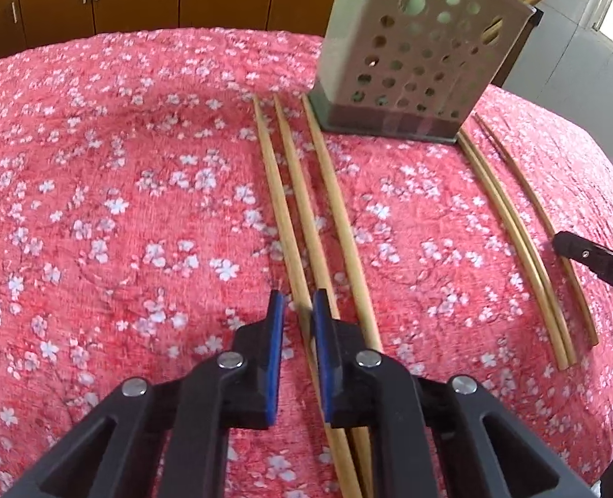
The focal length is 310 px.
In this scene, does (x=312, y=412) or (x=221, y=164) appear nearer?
(x=312, y=412)

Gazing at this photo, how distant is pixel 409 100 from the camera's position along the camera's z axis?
0.665ft

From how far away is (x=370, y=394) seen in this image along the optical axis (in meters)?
0.073

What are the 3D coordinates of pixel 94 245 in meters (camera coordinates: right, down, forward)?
(-0.107, 0.001, 0.132)

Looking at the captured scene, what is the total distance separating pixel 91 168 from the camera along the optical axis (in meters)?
0.155

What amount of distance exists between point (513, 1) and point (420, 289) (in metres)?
0.205

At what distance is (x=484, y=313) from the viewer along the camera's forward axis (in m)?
0.161

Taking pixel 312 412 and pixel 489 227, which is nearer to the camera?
pixel 312 412

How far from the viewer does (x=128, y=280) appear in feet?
0.421

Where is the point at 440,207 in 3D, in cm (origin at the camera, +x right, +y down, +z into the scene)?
(9.2, -2.7, 19.8)

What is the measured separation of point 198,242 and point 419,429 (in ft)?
0.415

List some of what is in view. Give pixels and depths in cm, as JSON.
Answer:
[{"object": "perforated grey utensil holder", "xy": [421, 44], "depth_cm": 16.0}, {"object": "cloth-covered table", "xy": [70, 223], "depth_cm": 13.4}]

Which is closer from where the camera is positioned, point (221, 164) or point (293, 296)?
point (293, 296)

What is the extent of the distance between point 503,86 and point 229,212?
2.261 metres

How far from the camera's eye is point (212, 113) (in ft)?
0.662

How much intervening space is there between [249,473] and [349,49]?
225 mm

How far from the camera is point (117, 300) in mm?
122

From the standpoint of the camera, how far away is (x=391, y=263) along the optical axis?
16.6cm
